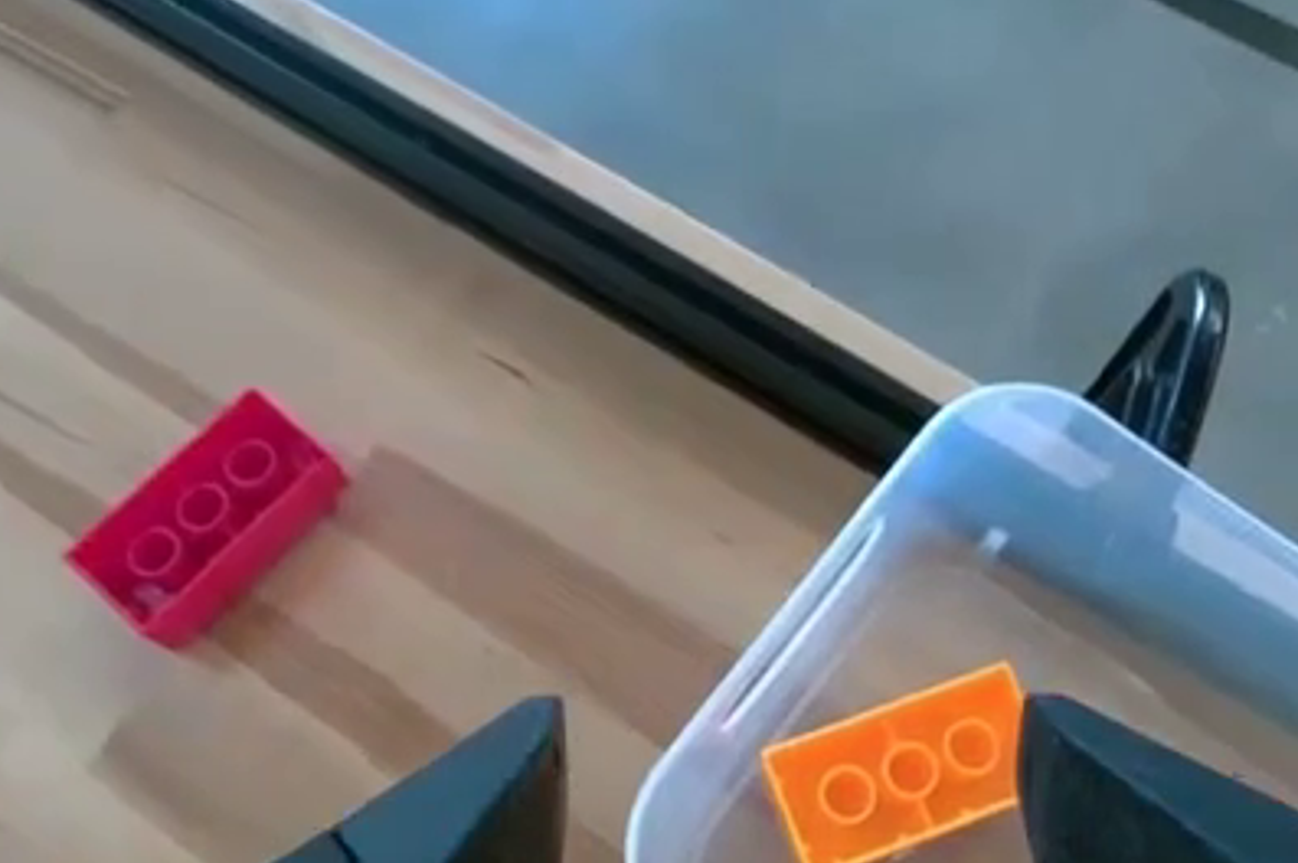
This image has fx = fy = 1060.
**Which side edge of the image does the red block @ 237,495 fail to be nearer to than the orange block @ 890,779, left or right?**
Right

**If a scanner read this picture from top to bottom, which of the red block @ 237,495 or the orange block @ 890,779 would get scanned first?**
The red block

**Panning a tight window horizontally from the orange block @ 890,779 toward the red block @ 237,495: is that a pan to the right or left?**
Left

